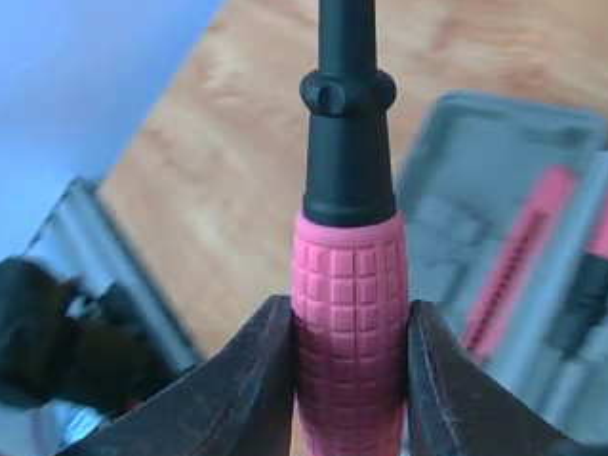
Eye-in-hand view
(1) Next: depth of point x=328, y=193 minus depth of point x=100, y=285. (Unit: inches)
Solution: -22.2 inches
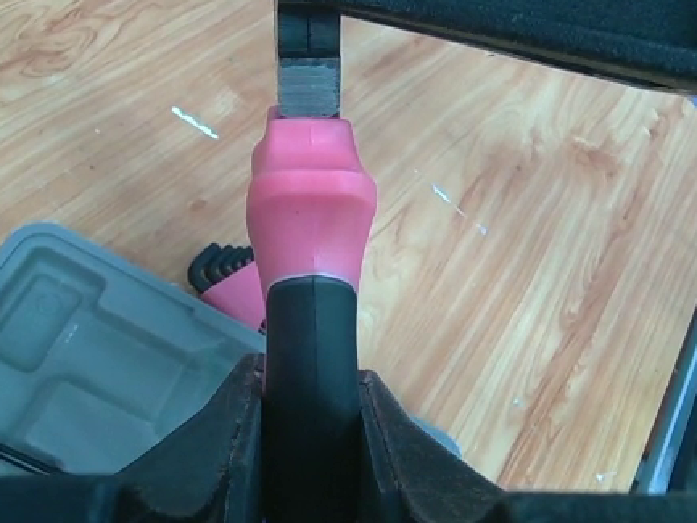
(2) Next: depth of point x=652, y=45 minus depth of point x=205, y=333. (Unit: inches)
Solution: -6.2 inches
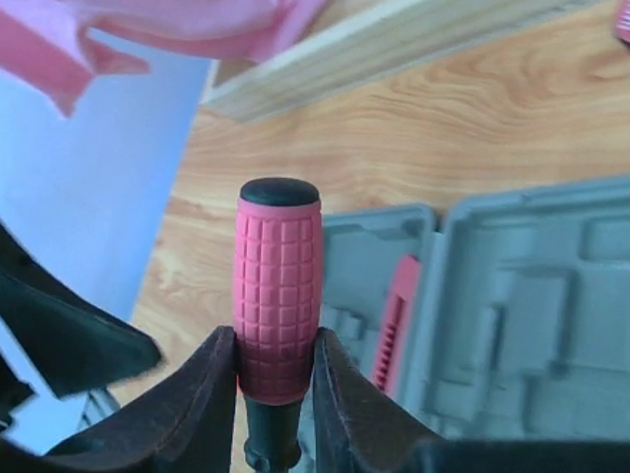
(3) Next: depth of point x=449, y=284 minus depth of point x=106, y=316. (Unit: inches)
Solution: 2.8 inches
